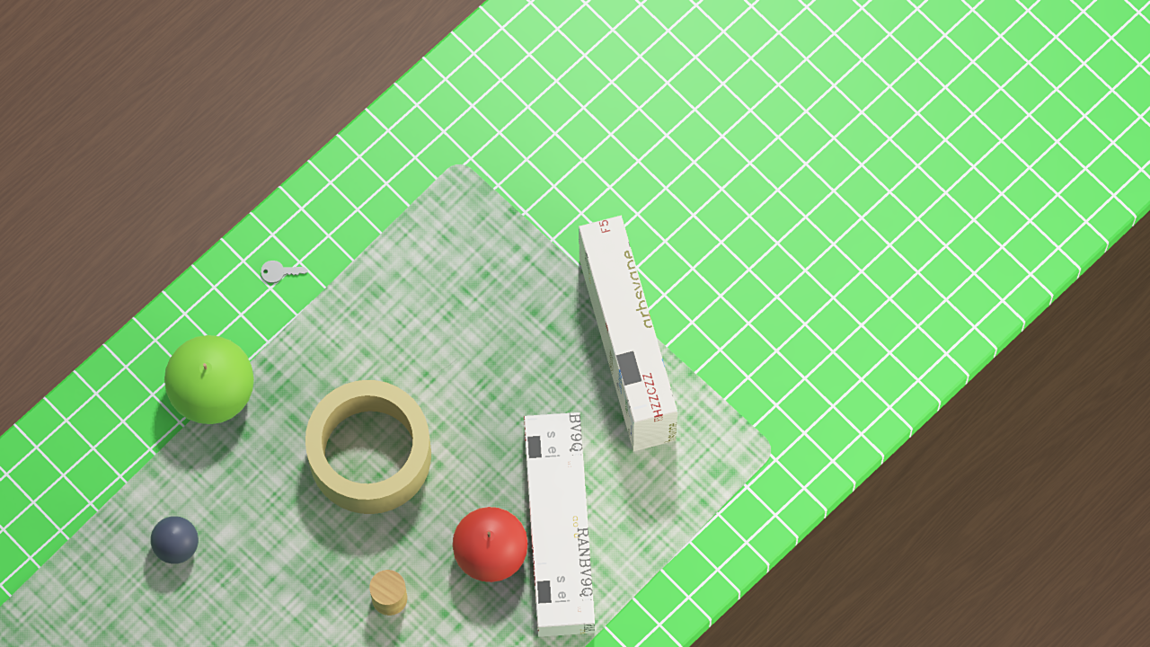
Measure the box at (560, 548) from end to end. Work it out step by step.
Physical size ≈ 18.5 cm
Edge pixels: (552, 415), (566, 634)
Apparent size = sqrt((566 - 552)^2 + (634 - 415)^2) = 219 px
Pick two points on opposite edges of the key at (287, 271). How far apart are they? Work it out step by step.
Physical size ≈ 3.8 cm
Edge pixels: (261, 271), (306, 271)
Apparent size = 306 - 261 = 45 px
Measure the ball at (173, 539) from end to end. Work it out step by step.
Physical size ≈ 3.9 cm
Edge pixels: (157, 556), (191, 523)
Apparent size = sqrt((191 - 157)^2 + (556 - 523)^2) = 47 px
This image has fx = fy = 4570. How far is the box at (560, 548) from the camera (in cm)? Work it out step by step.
Distance = focal length * physical size / apparent size = 4570 * 18.5 / 219 = 386.1 cm
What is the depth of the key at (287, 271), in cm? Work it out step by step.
Distance = focal length * physical size / apparent size = 4570 * 3.8 / 45 = 385.9 cm
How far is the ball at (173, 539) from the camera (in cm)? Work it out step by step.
Distance = focal length * physical size / apparent size = 4570 * 3.9 / 47 = 379.2 cm
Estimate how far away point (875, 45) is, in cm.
394.0
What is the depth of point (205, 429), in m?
3.842
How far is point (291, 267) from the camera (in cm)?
388.2
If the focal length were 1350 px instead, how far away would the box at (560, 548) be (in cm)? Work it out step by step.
Distance = focal length * physical size / apparent size = 1350 * 18.5 / 219 = 114.0 cm
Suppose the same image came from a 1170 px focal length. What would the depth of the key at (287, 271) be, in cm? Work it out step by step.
Distance = focal length * physical size / apparent size = 1170 * 3.8 / 45 = 98.8 cm
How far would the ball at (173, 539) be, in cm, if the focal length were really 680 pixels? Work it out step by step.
Distance = focal length * physical size / apparent size = 680 * 3.9 / 47 = 56.4 cm
